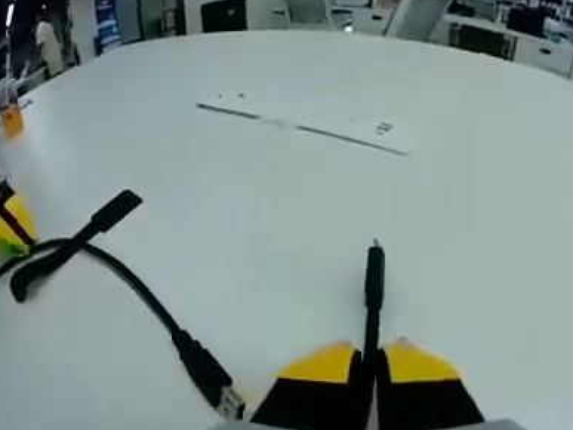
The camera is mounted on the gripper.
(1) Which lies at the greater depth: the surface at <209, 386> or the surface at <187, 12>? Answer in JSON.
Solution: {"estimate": "surface at <187, 12>"}
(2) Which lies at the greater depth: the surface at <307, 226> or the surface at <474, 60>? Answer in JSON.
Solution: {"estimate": "surface at <474, 60>"}
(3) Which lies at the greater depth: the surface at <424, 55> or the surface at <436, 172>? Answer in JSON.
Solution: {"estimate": "surface at <424, 55>"}
